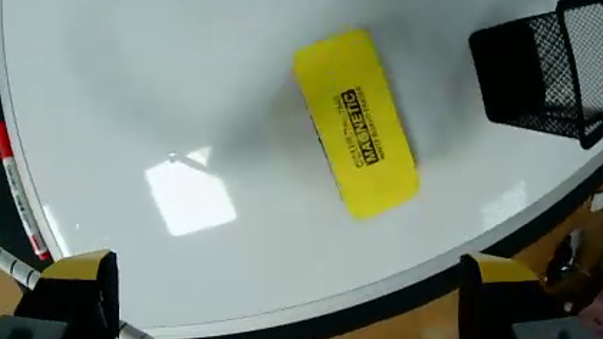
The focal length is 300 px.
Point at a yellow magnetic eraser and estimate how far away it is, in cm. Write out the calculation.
Location: (340, 76)
Edges: (320, 138), (395, 109)
Size in pixels = sqrt((395 - 320)**2 + (138 - 109)**2) = 80 px
Real size ~ 4.8 cm
Distance = focal length * real size / size in pixels = 300 * 4.8 / 80 = 18.0 cm
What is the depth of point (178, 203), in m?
0.202
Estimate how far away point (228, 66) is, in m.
0.194
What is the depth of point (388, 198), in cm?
17.6
